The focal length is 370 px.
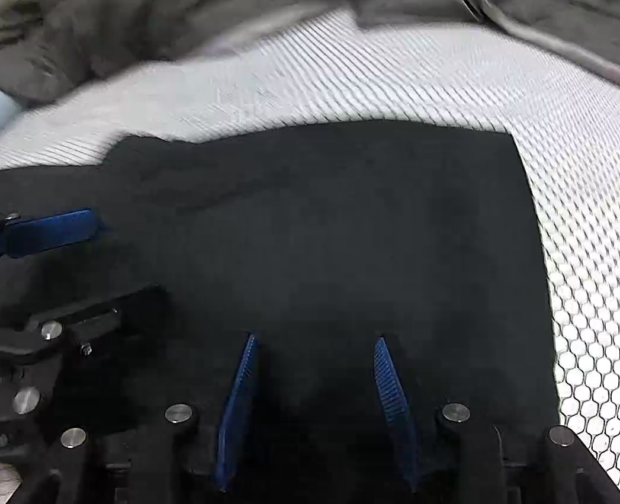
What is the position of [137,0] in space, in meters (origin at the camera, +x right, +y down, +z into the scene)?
(-0.241, -0.351, 0.379)

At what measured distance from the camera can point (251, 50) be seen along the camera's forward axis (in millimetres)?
388

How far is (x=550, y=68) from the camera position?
0.265 m

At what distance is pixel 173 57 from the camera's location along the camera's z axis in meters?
0.425

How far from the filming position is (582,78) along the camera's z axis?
9.81 inches

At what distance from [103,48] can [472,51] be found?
0.500 m

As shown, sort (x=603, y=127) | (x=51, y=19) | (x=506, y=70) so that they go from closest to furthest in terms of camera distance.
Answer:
(x=603, y=127) → (x=506, y=70) → (x=51, y=19)

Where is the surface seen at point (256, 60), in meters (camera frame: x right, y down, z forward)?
(-0.060, -0.212, 0.362)

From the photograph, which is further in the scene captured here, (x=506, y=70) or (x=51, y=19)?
(x=51, y=19)

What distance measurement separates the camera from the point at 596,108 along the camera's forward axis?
217 mm

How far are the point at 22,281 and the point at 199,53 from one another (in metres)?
0.371

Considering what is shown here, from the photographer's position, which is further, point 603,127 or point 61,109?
point 61,109

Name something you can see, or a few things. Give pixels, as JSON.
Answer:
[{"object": "pants", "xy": [358, 214]}]

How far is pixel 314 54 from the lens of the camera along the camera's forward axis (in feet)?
1.129

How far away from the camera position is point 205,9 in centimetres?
40.1

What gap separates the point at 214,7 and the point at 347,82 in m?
0.269

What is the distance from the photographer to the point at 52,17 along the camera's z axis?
1.166 ft

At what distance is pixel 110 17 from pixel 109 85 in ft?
0.345
